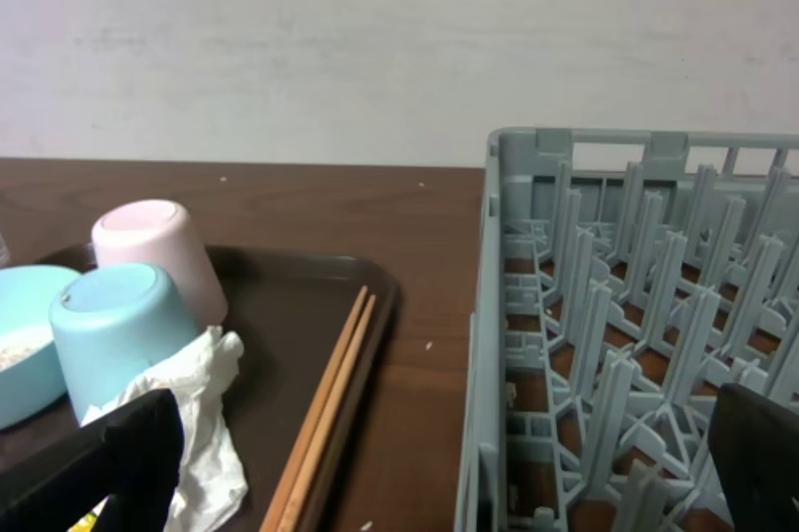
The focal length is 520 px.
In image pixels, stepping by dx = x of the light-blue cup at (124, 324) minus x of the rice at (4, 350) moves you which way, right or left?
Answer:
right
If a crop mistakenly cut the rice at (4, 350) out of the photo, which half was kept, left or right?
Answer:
right
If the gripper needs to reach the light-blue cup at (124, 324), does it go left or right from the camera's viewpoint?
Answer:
left
